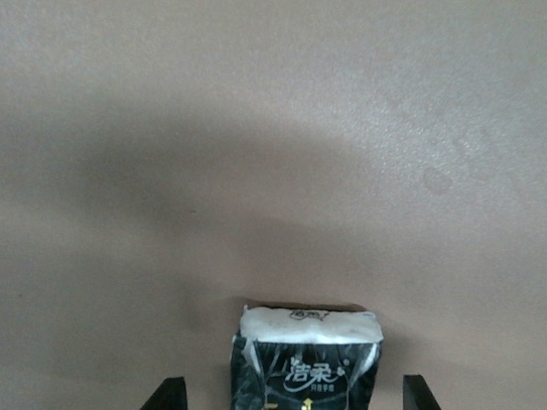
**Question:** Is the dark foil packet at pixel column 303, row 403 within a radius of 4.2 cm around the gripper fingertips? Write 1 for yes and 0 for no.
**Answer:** 1

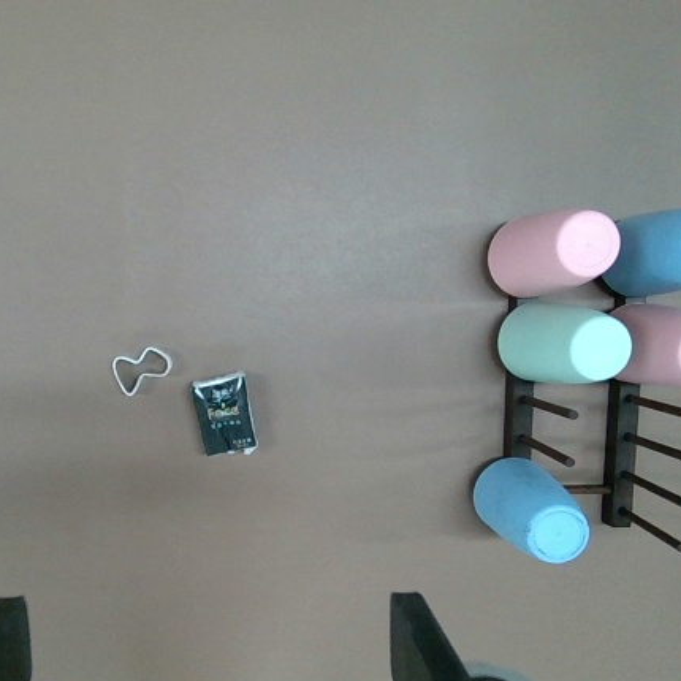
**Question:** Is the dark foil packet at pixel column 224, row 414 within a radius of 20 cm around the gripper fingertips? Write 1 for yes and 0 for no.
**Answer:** 0

